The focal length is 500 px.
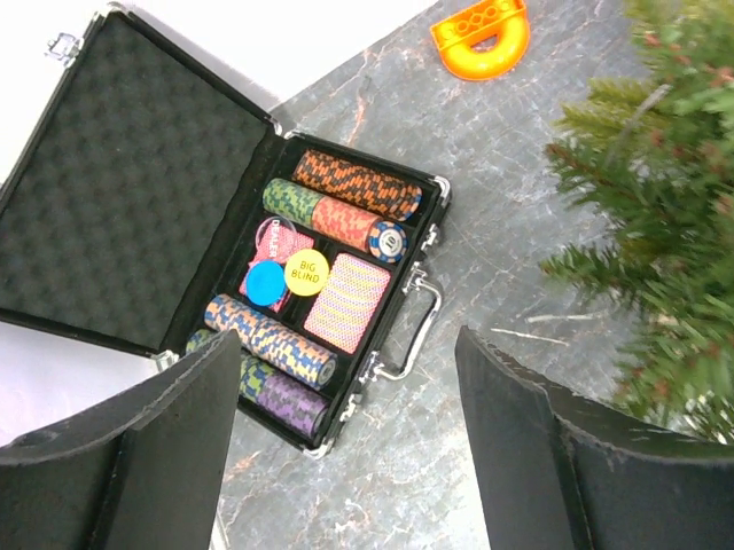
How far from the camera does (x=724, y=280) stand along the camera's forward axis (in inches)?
6.38

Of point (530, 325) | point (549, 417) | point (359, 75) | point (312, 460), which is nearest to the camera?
point (549, 417)

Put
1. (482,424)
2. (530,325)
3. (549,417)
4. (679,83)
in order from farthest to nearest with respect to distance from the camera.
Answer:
(530,325) → (679,83) → (482,424) → (549,417)

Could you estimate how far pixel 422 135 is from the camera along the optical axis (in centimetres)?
54.8

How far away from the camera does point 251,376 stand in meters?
0.499

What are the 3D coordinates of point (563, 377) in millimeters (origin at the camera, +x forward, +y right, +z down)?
(447, 176, 92)

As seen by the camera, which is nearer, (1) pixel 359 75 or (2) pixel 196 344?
(2) pixel 196 344

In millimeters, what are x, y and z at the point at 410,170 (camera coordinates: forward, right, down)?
(507, 43, -107)

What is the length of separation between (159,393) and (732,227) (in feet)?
0.532

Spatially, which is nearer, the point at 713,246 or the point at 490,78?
the point at 713,246

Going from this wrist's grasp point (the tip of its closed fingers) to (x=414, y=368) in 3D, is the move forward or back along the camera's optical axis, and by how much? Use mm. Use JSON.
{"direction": "forward", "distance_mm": 344}

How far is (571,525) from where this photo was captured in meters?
0.073

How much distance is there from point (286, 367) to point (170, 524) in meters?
0.409

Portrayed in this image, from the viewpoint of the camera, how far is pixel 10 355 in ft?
1.577

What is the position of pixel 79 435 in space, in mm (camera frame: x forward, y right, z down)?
(72, -42, 24)

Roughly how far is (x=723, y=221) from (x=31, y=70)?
55.0 centimetres

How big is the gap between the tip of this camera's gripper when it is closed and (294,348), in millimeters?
352

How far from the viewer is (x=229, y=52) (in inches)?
21.02

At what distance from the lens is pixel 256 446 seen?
0.531 meters

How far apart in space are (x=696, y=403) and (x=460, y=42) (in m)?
0.472

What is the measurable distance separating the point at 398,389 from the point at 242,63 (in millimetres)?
396

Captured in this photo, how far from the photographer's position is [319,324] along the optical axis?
513 millimetres

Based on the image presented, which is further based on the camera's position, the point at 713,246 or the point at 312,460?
the point at 312,460

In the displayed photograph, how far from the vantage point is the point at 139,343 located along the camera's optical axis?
1.750 ft

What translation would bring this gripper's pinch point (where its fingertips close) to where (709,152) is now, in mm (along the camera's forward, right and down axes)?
(3, 110, -56)

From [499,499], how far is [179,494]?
66mm

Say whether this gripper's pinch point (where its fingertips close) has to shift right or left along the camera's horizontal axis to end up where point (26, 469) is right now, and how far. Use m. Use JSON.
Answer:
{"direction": "left", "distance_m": 0.030}
